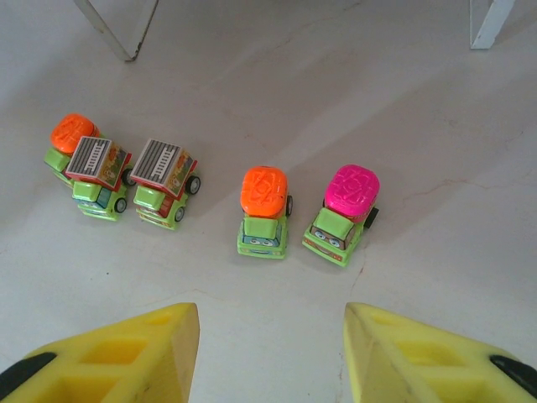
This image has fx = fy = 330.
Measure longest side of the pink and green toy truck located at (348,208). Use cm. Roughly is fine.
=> 6 cm.
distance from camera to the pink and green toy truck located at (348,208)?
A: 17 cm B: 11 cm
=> A: 17 cm
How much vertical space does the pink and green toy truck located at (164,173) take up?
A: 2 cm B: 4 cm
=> B: 4 cm
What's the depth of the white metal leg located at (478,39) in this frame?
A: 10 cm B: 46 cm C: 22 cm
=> C: 22 cm
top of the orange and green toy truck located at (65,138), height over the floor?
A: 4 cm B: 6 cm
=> A: 4 cm
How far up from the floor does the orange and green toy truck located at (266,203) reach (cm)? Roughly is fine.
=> 4 cm.
